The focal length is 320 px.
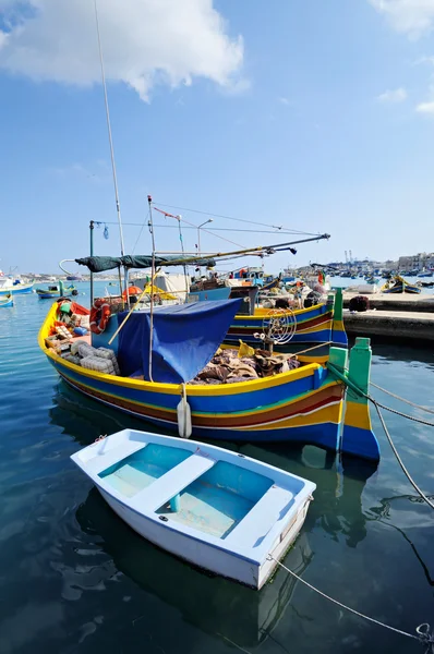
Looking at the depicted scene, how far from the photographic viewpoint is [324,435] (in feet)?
18.9

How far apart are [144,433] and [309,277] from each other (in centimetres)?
5004

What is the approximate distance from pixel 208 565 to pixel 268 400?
9.48 ft

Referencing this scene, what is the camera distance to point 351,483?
5312mm

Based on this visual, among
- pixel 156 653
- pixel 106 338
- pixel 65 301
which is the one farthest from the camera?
pixel 65 301

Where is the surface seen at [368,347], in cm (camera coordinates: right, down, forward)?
(247, 33, 528)

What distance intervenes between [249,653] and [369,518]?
2500 mm

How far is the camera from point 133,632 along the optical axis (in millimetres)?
3145

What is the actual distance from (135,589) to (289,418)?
11.3 ft

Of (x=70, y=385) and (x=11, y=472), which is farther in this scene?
(x=70, y=385)

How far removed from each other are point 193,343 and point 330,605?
492 cm

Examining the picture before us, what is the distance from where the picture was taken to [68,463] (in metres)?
6.09

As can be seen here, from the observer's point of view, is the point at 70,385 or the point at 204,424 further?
the point at 70,385

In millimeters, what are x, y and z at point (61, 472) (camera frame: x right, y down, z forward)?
(-2794, 2618, 5805)

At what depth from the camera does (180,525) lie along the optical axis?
3484mm

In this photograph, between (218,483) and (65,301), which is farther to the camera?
(65,301)

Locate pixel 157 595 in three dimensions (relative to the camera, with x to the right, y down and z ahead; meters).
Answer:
(-0.64, 2.91, 3.49)

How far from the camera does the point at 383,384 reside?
10.2 meters

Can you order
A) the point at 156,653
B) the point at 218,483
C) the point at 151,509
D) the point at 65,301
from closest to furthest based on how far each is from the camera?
the point at 156,653 → the point at 151,509 → the point at 218,483 → the point at 65,301

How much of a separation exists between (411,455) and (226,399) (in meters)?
3.68

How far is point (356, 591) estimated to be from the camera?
3506 millimetres

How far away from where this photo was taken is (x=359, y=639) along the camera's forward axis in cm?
305

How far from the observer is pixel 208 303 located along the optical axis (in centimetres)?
781
